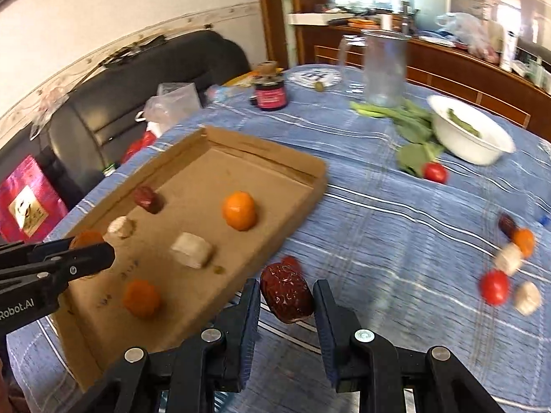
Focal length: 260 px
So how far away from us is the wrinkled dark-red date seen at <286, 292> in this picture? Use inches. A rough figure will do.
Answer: 5 in
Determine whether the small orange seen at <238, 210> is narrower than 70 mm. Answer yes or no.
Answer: yes
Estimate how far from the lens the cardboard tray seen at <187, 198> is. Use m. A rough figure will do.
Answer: 0.29 m
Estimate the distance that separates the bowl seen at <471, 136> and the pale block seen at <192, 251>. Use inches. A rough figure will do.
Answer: 14 in
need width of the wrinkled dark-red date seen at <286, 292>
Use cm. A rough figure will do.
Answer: 2 cm
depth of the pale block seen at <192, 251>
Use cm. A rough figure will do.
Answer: 21 cm
